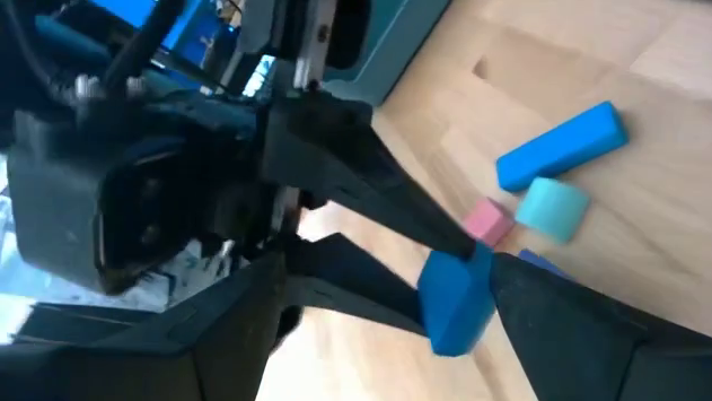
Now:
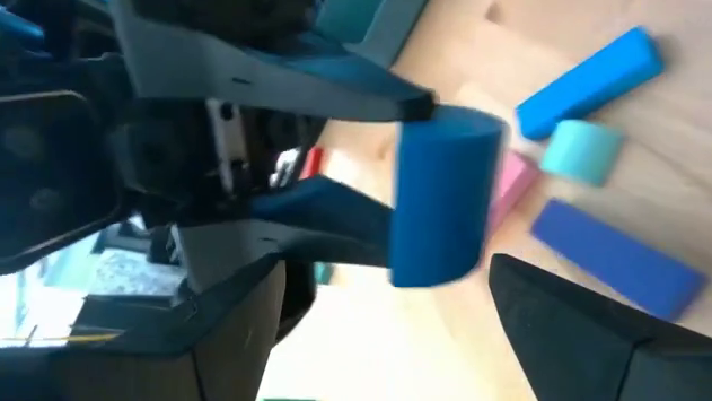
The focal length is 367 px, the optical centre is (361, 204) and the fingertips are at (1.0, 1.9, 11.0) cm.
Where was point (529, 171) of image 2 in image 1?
[505, 220]
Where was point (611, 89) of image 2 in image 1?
[580, 154]
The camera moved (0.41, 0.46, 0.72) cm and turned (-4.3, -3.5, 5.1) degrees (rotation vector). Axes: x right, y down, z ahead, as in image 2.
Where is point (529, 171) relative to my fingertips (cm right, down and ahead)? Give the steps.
Same point in image 1: (505, 220)
Lens distortion: small
Corrected for the turn = (505, 220) rotated by (4.3, 3.5, -5.1) degrees = (531, 178)
Shift in y = 178 − 171 = 7 px, too small to triangulate
Depth by eye ≈ 23.1 cm
Right of the camera = (x − centre x) × depth / focal length = (529 − 361) × 23.1 / 367 = 10.6 cm
Down from the camera = (y − centre y) × depth / focal length = (171 − 204) × 23.1 / 367 = -2.1 cm
From the fingertips = (right, down, depth) − fingertips = (10.6, -2.1, 23.1) − (1.0, 1.9, 11.0) = (9.6, -4.0, 12.1) cm
Is that point where the fingertips would close? no
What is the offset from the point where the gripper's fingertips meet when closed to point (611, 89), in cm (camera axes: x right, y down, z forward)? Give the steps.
Same point in image 1: (580, 154)
Lens distortion: small
Corrected for the turn = (580, 154) rotated by (4.3, 3.5, -5.1) degrees = (608, 102)
Shift in y = 102 − 89 = 13 px
Pixels from centre = 102 − 204 = -102 px
Depth = (focal length × move down − pixels from centre × move ahead) / shift = (367 × 0.46 − (-102) × 0.72) / 13 = (168.82 − (-73.44)) / 13 = 242.26 / 13 = 18.6 cm
Right of the camera = (x − centre x) × depth / focal length = (611 − 361) × 18.6 / 367 = 12.7 cm
Down from the camera = (y − centre y) × depth / focal length = (89 − 204) × 18.6 / 367 = -5.8 cm
From the fingertips = (right, down, depth) − fingertips = (12.7, -5.8, 18.6) − (1.0, 1.9, 11.0) = (11.7, -7.7, 7.6) cm
Is that point where the fingertips would close? no
